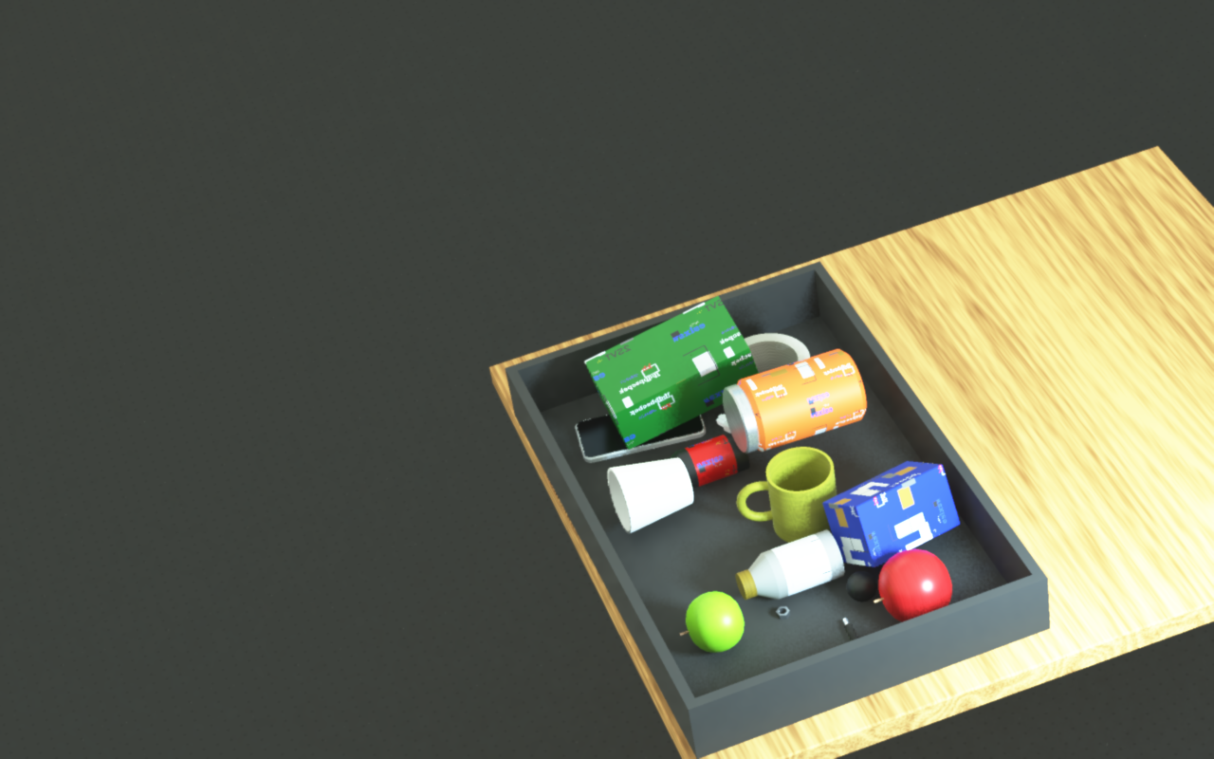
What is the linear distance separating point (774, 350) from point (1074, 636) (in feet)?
1.811

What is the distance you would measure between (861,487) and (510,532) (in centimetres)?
129.4

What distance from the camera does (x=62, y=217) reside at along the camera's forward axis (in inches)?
198.14

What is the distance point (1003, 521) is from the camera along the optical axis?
2961mm

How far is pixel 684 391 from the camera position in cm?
317.6

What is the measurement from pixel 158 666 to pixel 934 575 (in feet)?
5.212

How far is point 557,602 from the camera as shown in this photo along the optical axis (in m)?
4.115

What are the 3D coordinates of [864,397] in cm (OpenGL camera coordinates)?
(28.6, -1.9, -310.9)

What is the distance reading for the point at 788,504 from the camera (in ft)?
9.984

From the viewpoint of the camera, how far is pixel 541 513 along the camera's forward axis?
426.6 centimetres

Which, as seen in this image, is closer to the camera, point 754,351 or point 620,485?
point 620,485

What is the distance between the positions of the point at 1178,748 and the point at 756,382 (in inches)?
39.64

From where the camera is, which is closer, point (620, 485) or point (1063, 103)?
point (620, 485)

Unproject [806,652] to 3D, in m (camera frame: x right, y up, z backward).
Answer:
(0.211, -0.288, -2.957)

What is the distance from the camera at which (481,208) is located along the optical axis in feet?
16.004

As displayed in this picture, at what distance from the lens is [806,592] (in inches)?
119.03

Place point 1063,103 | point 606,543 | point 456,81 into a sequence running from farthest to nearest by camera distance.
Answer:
point 456,81, point 1063,103, point 606,543

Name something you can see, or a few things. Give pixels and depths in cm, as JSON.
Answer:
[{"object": "jar", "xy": [795, 401], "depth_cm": 308.6}, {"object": "box", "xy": [671, 372], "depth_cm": 317.6}]
